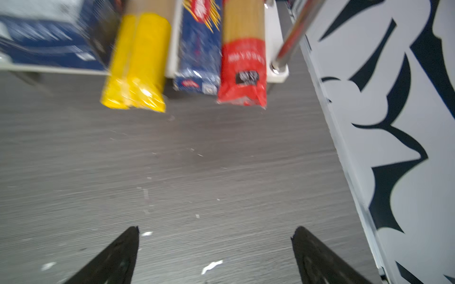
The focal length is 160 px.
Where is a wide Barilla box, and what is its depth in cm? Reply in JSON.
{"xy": [196, 78], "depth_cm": 22.9}
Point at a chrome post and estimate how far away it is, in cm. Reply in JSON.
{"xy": [289, 42], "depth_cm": 24.0}
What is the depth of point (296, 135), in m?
0.330
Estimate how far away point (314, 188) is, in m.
0.302
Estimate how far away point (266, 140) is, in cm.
32.0
